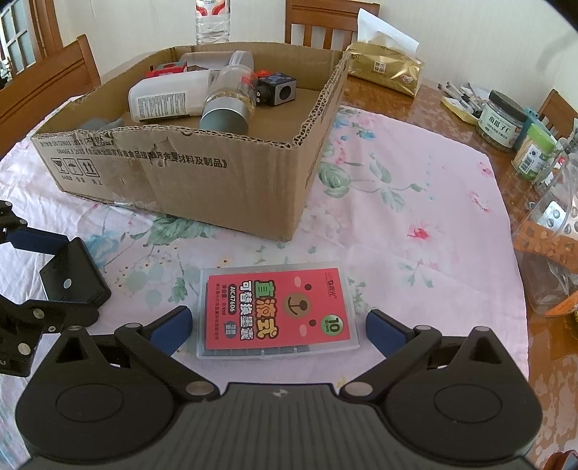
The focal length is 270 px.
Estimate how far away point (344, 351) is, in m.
0.14
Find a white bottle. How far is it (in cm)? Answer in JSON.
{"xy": [213, 21], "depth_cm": 33.6}
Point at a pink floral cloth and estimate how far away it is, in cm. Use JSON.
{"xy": [406, 204], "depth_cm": 20.3}
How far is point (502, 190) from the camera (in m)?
0.23
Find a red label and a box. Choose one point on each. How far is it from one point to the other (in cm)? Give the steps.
Red label: at (255, 310), depth ≈ 14.3 cm
Box: at (249, 183), depth ≈ 13.5 cm
Gap in the image plane ≈ 6.7 cm
Depth gap = 14.3 − 13.5 = 0.8 cm
Total distance = √(gap in the image plane² + depth gap²) = √(6.7² + 0.8²) = 6.7 cm
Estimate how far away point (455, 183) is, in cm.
22.5
